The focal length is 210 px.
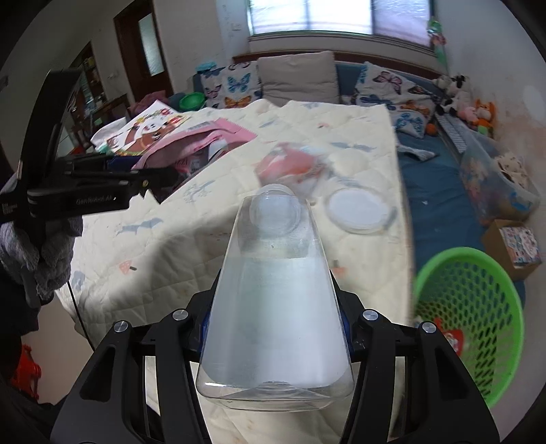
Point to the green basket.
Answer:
(477, 307)

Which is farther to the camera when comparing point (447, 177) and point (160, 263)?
point (447, 177)

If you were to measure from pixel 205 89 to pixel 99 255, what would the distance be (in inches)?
71.67

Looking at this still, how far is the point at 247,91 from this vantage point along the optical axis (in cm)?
144.4

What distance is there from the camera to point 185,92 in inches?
71.75

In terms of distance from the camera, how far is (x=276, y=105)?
4.692ft

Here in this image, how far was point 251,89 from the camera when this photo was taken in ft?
4.73

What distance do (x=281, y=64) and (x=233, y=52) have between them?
2.614ft

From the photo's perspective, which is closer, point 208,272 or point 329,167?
point 208,272

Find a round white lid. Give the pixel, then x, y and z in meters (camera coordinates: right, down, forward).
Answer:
(358, 210), at (0.110, -0.013, 0.261)

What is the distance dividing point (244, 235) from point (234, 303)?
50mm

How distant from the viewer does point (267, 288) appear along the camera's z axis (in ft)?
0.32

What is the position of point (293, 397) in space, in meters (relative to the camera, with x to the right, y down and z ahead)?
(0.007, 0.061, 0.053)

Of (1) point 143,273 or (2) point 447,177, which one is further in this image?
(2) point 447,177

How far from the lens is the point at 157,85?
6.905 feet

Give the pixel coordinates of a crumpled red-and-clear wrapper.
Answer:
[293,167]

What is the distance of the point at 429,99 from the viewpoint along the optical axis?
975mm

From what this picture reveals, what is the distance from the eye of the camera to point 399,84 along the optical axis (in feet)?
3.36

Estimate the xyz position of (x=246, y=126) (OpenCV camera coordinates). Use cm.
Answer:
(-7.0, -22.8, 47.9)

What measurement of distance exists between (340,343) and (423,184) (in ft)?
2.98
